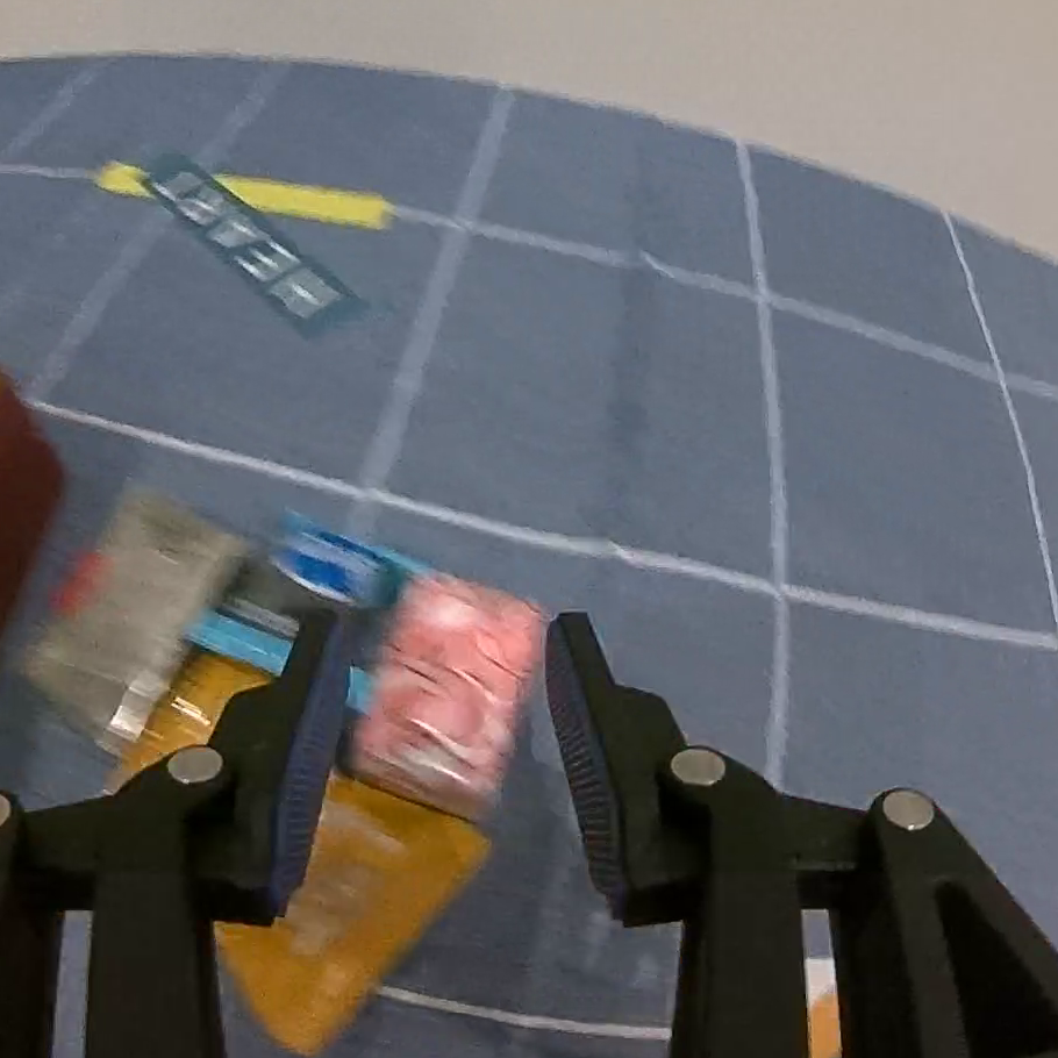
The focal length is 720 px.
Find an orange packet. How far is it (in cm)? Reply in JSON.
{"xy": [340, 915], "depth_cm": 11.9}
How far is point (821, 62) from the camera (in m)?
0.277
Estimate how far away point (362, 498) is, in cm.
20.1
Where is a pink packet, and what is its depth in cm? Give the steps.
Position in the image: (444, 695)
Endpoints: (373, 671), (522, 718)
Apparent size = √((522 − 373)² + (718 − 671)²) = 156 px
Real size ≈ 3.4 cm
Depth = focal length × real size ÷ apparent size = 720 × 3.4 ÷ 156 = 15.7 cm
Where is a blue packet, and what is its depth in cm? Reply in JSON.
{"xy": [340, 559], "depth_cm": 16.4}
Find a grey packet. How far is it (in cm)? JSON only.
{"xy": [142, 601], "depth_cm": 15.2}
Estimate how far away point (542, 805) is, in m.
0.154
